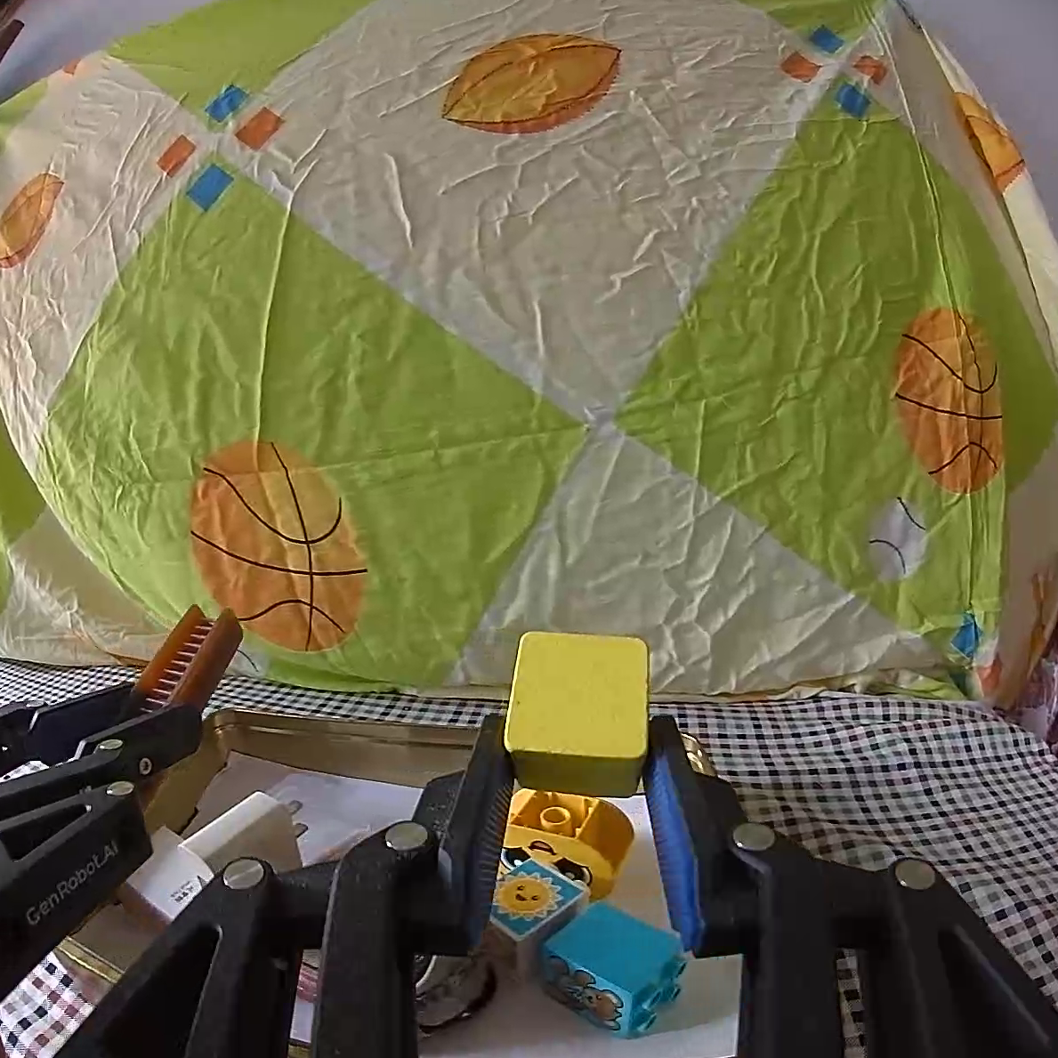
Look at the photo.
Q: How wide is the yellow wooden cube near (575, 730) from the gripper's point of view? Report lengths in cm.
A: I'd put it at 2.8 cm.
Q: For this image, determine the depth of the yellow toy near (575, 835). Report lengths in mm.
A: Around 219 mm.
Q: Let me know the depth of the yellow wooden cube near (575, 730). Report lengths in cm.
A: Its depth is about 10.8 cm.
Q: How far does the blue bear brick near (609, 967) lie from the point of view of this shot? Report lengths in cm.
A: About 14.8 cm.
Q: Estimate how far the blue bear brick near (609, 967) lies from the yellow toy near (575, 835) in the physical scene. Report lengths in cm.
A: Around 7.4 cm.
